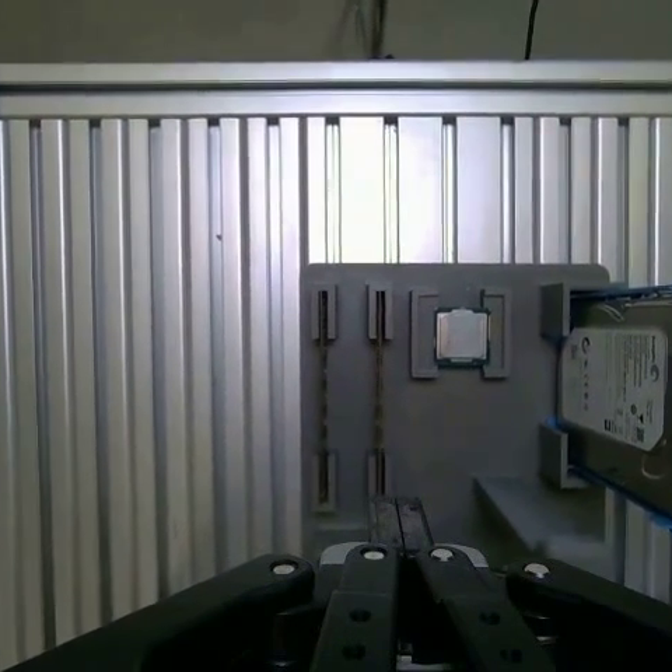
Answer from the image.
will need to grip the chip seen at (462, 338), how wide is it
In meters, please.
approximately 0.032m
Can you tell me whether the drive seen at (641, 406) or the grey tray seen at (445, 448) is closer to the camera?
the drive
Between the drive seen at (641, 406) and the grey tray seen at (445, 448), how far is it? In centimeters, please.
approximately 13.5cm
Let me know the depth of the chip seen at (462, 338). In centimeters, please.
approximately 35.7cm
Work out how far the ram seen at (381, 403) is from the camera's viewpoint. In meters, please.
approximately 0.367m
